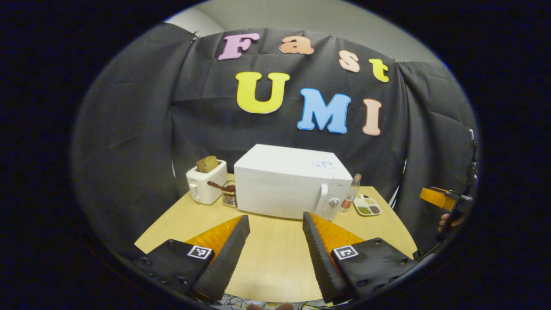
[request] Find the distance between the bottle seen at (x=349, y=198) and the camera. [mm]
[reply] 566 millimetres
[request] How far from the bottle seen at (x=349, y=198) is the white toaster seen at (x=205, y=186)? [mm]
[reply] 675 millimetres
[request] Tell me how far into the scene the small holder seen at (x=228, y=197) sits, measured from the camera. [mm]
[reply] 590 millimetres
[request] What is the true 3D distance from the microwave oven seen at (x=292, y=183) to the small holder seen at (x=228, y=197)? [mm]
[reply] 318 millimetres
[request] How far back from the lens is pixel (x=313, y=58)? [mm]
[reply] 711 millimetres
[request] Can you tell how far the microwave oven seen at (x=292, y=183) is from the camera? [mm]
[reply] 482 millimetres
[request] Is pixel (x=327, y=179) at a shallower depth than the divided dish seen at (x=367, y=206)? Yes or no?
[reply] Yes
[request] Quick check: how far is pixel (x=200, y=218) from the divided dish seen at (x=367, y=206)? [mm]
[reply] 863 millimetres
